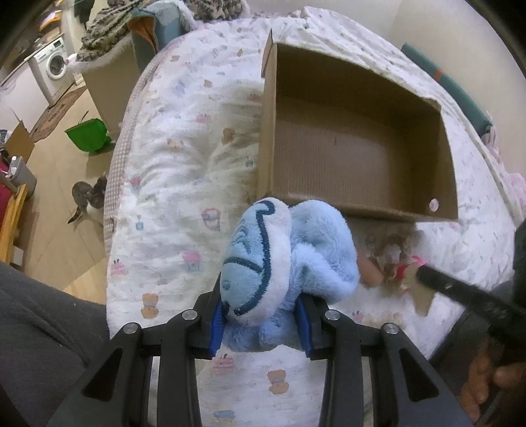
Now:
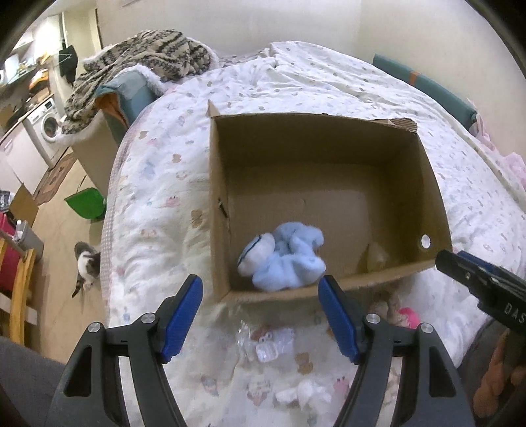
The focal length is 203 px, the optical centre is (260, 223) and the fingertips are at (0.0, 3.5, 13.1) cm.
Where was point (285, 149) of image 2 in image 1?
[326, 91]
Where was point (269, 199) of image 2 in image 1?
[305, 129]
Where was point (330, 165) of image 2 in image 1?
[359, 117]
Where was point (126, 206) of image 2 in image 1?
[152, 116]
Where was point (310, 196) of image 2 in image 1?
[341, 137]
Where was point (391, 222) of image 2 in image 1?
[404, 180]
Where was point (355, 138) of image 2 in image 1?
[387, 99]
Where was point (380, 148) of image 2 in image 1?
[405, 115]
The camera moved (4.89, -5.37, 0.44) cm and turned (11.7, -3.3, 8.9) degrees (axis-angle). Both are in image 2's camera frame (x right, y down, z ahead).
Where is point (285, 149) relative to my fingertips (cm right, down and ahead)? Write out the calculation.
In image 1: (326, 91)
Lens distortion: too large to triangulate
Depth by eye ≈ 26.0 cm
Right of the camera ≈ 3.4 cm
Down from the camera ≈ -10.0 cm
From the fingertips = (right, down, depth) - fingertips = (3.4, -10.0, 26.0) - (0.0, 3.5, 13.1) = (3.4, -13.5, 12.9) cm
Between the fingers? no
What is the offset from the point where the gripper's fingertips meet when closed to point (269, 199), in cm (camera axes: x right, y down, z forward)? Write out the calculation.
In image 1: (305, 129)
Lens distortion: small
Corrected for the turn = (305, 129) rotated by (-11.7, 3.3, -8.9) degrees = (303, 168)
Disparity in x = 303 - 269 = 34 px
Pixels from centre = 303 - 260 = 43 px
Depth = (focal length · move right - pixels from centre · move ahead) / disparity = (203 · 4.89 - 43 · 0.44) / 34 = (992.67 - 18.92) / 34 = 973.75 / 34 = 28.6 cm
Right of the camera = (x - centre x) · depth / focal length = (269 - 260) · 28.6 / 203 = 1.3 cm
Down from the camera = (y - centre y) · depth / focal length = (199 - 223) · 28.6 / 203 = -3.4 cm
From the fingertips = (right, down, depth) - fingertips = (1.3, -3.4, 28.6) - (0.0, 3.5, 13.1) = (1.3, -6.9, 15.5) cm
Between the fingers? no
